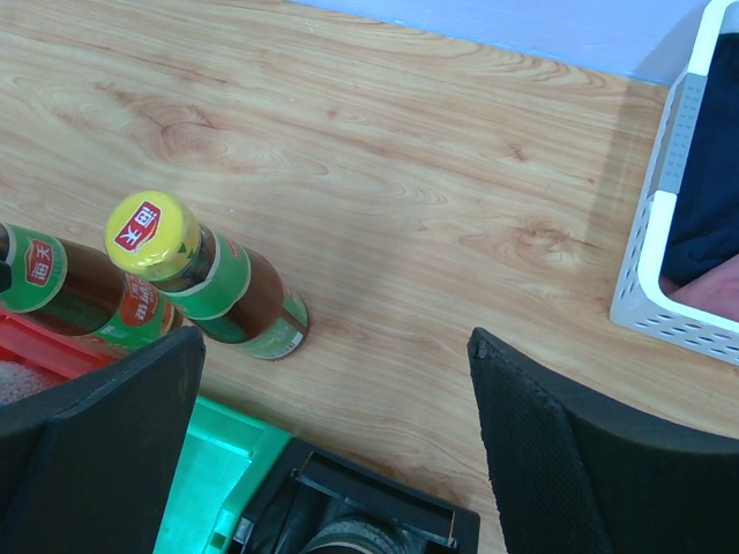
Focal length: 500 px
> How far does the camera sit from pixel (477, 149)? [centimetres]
38.3 centimetres
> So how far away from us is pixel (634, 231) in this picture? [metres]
0.340 metres
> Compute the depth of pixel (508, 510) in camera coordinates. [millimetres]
111 millimetres
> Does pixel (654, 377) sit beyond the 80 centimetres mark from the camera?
No
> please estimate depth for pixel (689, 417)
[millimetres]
319 millimetres
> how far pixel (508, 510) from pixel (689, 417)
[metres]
0.272 metres
